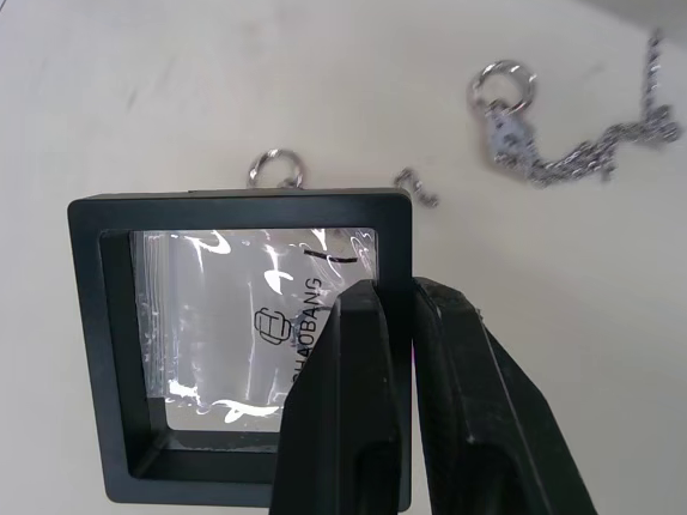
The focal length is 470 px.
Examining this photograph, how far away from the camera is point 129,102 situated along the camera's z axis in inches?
7.14

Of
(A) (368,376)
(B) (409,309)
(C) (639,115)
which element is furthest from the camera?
(C) (639,115)

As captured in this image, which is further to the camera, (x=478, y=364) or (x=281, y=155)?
(x=281, y=155)

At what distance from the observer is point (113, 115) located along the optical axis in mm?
183

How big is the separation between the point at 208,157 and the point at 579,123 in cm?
12.9

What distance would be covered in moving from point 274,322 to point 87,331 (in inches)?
1.48

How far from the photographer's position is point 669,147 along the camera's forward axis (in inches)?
5.70

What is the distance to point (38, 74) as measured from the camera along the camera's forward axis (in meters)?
0.189

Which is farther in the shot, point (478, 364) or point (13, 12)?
point (13, 12)

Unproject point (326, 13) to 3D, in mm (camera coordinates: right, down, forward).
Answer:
(-6, -87, 167)

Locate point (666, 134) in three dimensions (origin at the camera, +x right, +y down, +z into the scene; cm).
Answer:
(10.1, -3.9, 14.5)

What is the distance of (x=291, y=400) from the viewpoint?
0.067 metres

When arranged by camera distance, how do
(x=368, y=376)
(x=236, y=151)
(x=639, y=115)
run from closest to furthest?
1. (x=368, y=376)
2. (x=639, y=115)
3. (x=236, y=151)

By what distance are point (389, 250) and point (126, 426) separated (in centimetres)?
6.7

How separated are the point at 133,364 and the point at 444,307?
0.067 metres

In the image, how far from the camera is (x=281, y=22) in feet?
0.560

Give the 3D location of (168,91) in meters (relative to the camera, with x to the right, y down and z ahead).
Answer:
(-0.067, -0.063, 0.178)

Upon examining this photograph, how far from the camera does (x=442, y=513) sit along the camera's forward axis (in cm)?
7.0

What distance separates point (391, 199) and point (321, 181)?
8.0cm

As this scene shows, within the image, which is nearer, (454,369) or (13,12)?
(454,369)

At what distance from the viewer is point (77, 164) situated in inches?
7.29

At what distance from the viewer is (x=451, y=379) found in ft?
0.217
